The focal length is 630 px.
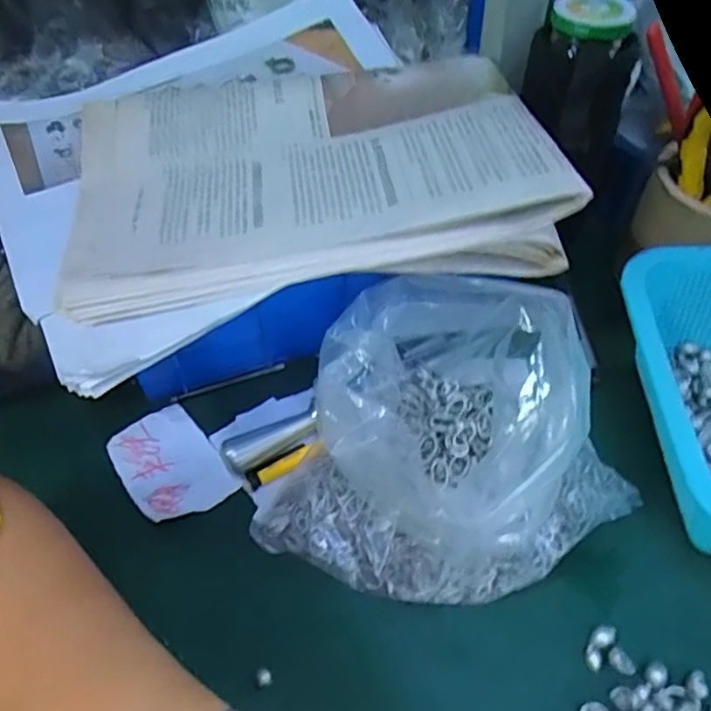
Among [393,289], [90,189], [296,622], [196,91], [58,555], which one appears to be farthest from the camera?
[196,91]

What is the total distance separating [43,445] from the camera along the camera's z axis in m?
0.391

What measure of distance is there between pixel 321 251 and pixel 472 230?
0.080m

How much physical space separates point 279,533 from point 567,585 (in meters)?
0.151

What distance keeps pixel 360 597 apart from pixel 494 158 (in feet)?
0.801

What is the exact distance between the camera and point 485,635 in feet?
1.013

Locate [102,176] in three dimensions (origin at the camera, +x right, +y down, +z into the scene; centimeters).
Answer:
(-15.6, -11.0, 39.0)

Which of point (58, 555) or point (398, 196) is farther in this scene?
point (398, 196)

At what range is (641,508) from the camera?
0.351 metres

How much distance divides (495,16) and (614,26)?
3.31 inches

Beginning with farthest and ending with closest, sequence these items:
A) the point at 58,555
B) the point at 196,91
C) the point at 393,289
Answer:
the point at 196,91 > the point at 393,289 > the point at 58,555

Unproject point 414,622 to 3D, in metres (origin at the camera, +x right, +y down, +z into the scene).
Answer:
(0.029, 0.133, 0.313)

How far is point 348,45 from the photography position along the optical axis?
0.462 m

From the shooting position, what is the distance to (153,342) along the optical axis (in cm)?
31.2

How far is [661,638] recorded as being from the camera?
1.004ft

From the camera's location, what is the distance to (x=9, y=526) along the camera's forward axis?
0.251 m

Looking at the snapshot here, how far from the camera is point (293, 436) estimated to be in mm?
371

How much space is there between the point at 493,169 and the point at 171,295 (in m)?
0.184

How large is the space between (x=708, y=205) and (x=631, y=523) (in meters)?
0.197

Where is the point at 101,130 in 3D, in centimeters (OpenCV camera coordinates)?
(-16.7, -14.8, 41.4)

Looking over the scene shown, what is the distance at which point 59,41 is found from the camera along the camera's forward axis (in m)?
1.980

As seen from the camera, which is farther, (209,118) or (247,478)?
(209,118)
